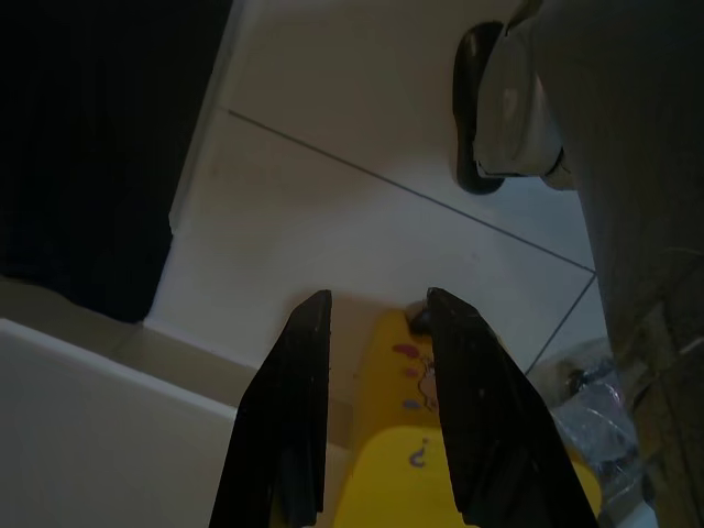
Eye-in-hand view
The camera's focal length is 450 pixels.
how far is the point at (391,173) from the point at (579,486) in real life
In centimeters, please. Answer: It comes to 51.5 centimeters.
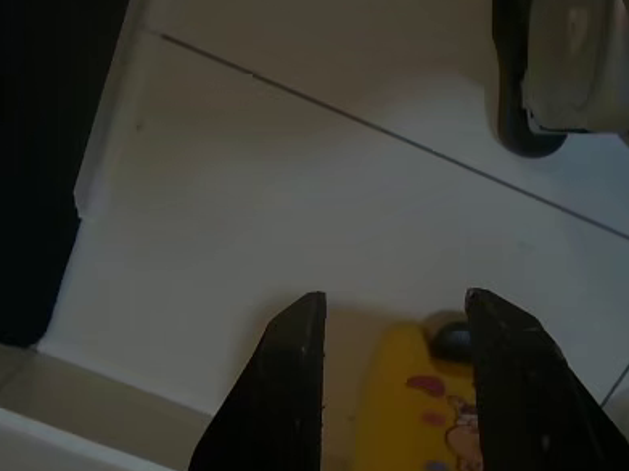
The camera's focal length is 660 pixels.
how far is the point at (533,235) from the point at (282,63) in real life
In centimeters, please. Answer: It comes to 26.2 centimeters.
